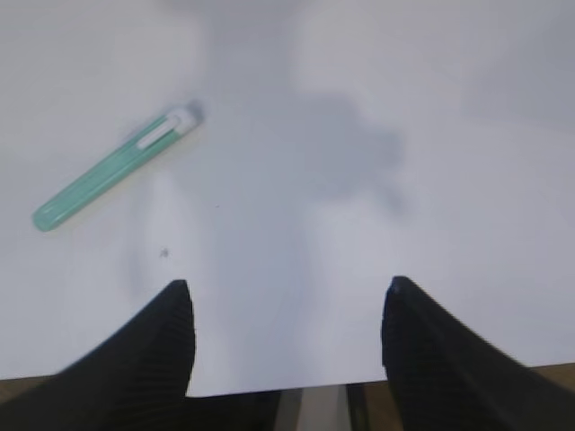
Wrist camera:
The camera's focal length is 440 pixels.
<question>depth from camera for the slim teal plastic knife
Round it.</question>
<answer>26 centimeters.</answer>
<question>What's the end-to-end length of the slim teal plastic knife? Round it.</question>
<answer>13 centimeters.</answer>
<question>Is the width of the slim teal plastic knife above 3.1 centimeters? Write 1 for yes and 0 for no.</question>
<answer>0</answer>
